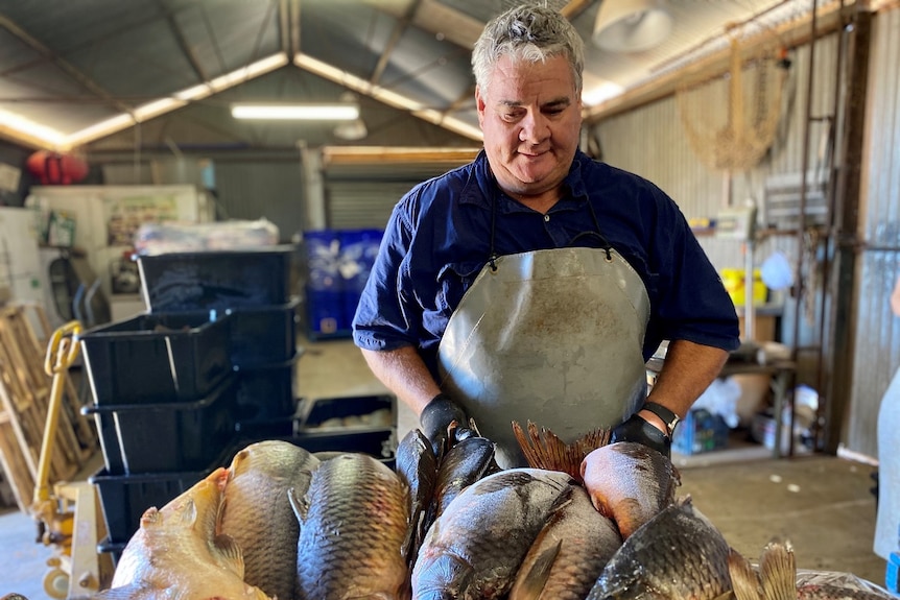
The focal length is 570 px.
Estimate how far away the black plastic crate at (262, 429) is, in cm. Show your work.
Endpoints: (236, 434), (296, 426)
Physical size ≈ 32.1 cm
Apparent size = sqrt((296 - 236)^2 + (434 - 426)^2) = 61 px
Depth = focal length * physical size / apparent size = 570 * 32.1 / 61 = 300.0 cm
